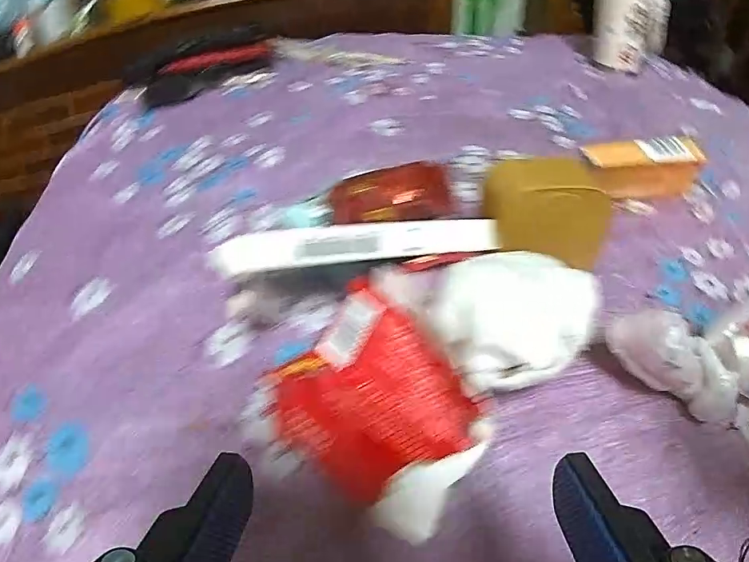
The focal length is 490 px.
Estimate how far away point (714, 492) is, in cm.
16.8
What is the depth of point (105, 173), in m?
0.351
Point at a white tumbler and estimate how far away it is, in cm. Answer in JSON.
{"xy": [627, 10], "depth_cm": 52.2}
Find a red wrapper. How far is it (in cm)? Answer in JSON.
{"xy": [376, 390], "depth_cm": 17.1}
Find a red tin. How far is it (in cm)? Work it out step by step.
Pixel: (392, 194)
Edges: (326, 197), (451, 188)
Apparent size = sqrt((451 - 326)^2 + (197 - 188)^2) = 125 px
True size ≈ 6.6 cm
Depth = focal length * true size / apparent size = 490 * 6.6 / 125 = 25.9 cm
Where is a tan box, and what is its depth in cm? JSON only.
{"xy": [547, 218], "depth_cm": 22.1}
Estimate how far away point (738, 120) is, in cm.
49.2
